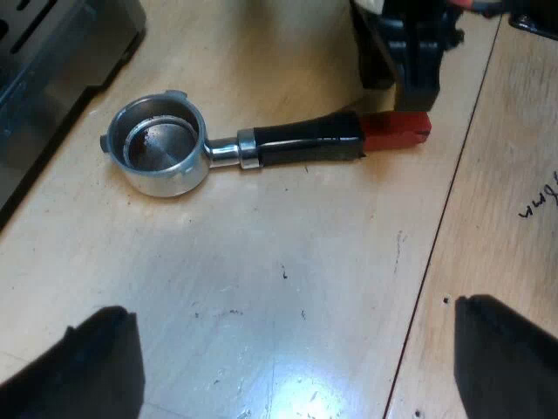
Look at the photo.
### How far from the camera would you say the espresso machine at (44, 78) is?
About 0.321 metres

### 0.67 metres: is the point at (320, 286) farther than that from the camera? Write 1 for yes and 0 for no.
0

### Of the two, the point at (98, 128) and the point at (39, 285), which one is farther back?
The point at (98, 128)

